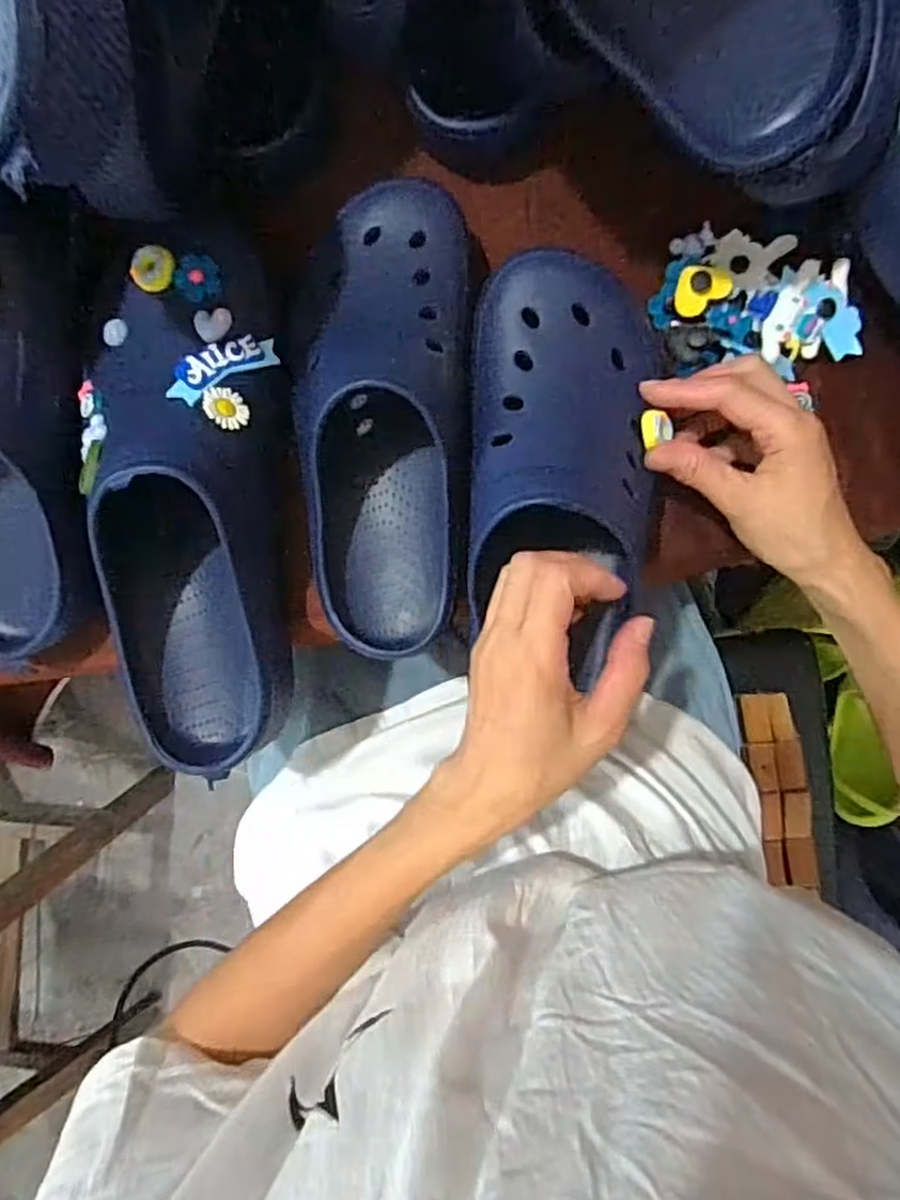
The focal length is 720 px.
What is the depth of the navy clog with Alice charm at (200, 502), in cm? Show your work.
Opposite edges: (174, 224), (193, 776)
Real size: about 29.5 cm
Size in pixels = sqrt((193 - 174)^2 + (776 - 224)^2) = 552 px
Depth = focal length * real size / size in pixels = 720 * 29.5 / 552 = 38.5 cm
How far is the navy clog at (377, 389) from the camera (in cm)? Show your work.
Opposite edges: (395, 180), (362, 655)
Real size: about 25.9 cm
Size in pixels = sqrt((395 - 362)^2 + (655 - 180)^2) = 476 px
Depth = focal length * real size / size in pixels = 720 * 25.9 / 476 = 39.2 cm
